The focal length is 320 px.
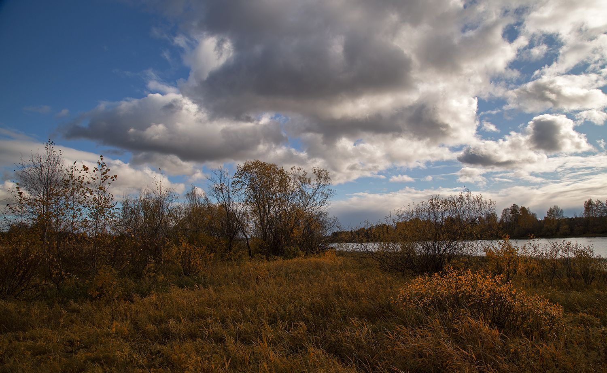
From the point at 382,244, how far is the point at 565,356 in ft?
33.3

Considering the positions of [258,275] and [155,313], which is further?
[258,275]

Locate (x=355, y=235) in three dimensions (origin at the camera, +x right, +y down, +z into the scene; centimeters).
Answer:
(289, 275, 1770)

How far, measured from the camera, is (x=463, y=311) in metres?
5.44

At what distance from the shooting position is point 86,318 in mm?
7461

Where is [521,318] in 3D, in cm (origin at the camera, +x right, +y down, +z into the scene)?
(362, 220, 526)

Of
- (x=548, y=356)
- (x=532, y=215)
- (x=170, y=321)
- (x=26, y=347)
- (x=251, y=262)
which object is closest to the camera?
(x=548, y=356)

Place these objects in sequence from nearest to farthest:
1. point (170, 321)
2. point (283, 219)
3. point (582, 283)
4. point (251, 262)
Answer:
point (170, 321), point (582, 283), point (251, 262), point (283, 219)

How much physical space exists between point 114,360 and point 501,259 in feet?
39.6

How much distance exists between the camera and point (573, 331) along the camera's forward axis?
470cm

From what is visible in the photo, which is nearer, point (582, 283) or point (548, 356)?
point (548, 356)

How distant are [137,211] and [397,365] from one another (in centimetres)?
2160

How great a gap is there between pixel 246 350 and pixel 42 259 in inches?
327

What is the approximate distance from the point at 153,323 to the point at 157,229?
12.0m

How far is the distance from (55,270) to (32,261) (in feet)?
2.66

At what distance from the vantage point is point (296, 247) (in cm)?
2264

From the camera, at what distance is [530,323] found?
5258 millimetres

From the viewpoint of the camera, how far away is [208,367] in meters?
4.68

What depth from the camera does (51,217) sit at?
370 inches

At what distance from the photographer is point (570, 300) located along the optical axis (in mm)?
7340

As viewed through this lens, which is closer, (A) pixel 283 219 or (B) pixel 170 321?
(B) pixel 170 321

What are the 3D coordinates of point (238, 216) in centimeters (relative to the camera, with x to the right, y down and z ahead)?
(-451, 210, 2206)

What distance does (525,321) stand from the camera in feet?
17.3
